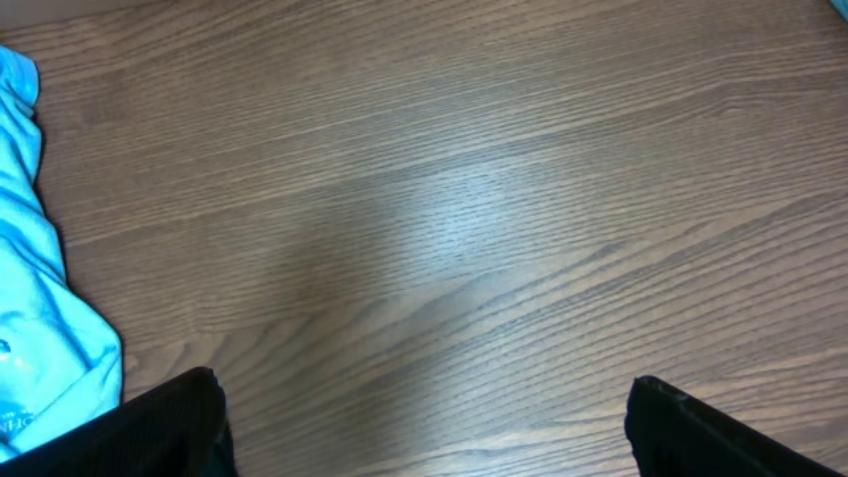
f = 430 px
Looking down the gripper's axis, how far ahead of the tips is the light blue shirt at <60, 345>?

Something like 6.2 inches.

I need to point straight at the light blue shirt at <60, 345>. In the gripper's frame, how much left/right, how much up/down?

Go 9.8 inches left and 4.7 inches down.

